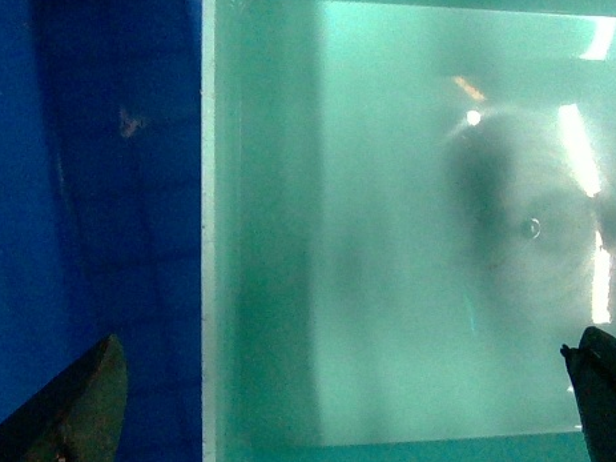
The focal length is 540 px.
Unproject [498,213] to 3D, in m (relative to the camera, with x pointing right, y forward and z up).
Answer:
(0.094, 0.268, 0.009)

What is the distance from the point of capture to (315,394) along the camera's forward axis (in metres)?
0.266

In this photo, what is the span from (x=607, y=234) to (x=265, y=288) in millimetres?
176

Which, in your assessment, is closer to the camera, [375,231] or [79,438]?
[79,438]

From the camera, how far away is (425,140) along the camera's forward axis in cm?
26.2

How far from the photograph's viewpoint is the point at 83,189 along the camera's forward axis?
0.841 ft

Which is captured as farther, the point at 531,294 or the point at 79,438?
the point at 531,294

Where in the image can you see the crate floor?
(1, 169)

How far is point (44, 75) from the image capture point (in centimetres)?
25.4

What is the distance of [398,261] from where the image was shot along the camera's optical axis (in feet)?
0.874

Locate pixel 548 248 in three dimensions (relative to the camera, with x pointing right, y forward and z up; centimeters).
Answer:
(12.2, 27.3, -0.9)

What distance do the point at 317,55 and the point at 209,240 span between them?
0.497ft

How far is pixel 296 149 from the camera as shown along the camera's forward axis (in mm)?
257

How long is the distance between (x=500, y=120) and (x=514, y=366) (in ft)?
0.410

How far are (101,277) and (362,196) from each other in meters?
0.132

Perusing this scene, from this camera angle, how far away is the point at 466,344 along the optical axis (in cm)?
27.3

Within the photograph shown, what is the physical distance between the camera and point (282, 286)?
26.1 centimetres
